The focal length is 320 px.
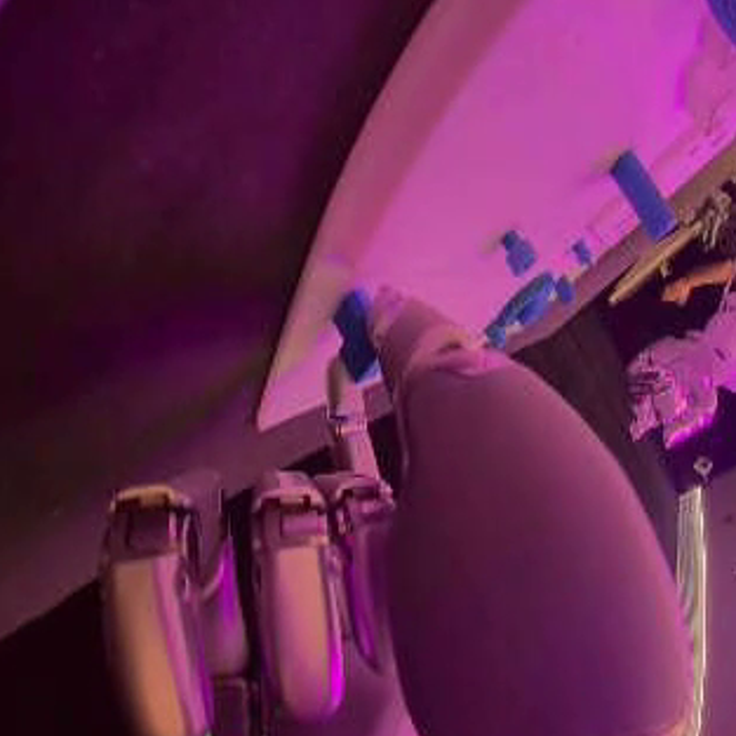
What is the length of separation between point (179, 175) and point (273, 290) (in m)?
0.053

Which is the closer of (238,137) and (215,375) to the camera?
(238,137)

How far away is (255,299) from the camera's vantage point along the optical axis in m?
0.114

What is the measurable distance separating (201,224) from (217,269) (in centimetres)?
1.6

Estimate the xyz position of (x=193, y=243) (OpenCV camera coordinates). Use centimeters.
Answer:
(-4.9, -2.9, 8.2)

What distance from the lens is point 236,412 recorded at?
0.539 ft

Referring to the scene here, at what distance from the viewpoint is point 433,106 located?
7.0 centimetres

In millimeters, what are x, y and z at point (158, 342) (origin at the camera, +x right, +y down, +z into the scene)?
(-72, -10, 98)

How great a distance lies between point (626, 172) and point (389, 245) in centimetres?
12.4

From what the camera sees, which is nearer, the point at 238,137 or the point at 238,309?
the point at 238,137

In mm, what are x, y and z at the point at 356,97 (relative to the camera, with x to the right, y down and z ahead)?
(-5, -57, 75)

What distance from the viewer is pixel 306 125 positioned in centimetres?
7.5

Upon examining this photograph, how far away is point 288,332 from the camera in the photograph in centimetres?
13.1

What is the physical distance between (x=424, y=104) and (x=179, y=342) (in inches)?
3.81

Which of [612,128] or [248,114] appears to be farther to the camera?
[612,128]

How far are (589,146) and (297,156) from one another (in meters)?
0.111

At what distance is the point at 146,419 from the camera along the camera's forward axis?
0.121 metres

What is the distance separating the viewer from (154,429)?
0.128 meters

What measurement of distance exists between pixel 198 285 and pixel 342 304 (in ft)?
0.182

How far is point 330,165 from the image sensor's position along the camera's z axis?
8.8 centimetres

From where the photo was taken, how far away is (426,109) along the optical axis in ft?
0.231
